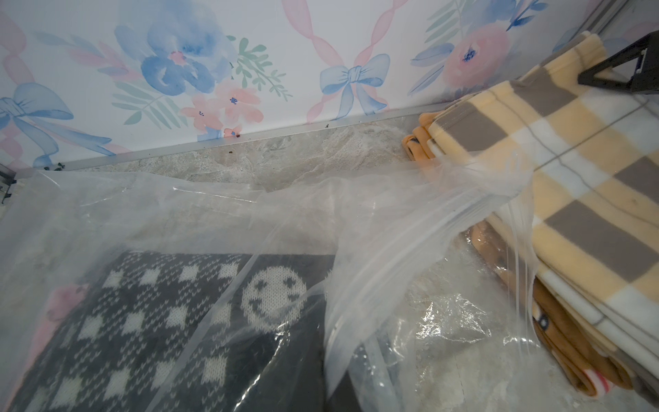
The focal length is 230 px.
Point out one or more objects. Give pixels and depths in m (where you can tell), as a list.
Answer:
- vacuum bag (357, 214)
- orange-brown folded cloth (556, 342): 0.292 m

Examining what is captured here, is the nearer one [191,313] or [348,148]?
[191,313]

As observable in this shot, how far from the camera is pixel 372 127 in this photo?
0.494m

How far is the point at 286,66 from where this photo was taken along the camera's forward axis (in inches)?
16.09

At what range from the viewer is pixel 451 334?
12.34 inches

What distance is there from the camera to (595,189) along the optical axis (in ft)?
1.008

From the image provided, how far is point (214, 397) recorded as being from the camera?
181 mm

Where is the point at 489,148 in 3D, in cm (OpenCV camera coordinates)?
(24.8, -8.6, 34.7)

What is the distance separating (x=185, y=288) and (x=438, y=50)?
1.859ft

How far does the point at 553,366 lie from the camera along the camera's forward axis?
300mm

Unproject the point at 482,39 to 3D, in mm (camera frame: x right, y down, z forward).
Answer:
(317, -321, 463)

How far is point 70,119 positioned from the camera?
39.0 centimetres

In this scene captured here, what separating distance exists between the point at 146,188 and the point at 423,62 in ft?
1.889

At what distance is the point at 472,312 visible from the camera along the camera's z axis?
1.071 feet

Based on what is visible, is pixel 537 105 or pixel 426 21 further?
pixel 426 21

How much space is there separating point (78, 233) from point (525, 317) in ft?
2.238

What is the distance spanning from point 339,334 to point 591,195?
41.8 centimetres

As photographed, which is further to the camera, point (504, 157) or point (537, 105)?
point (537, 105)
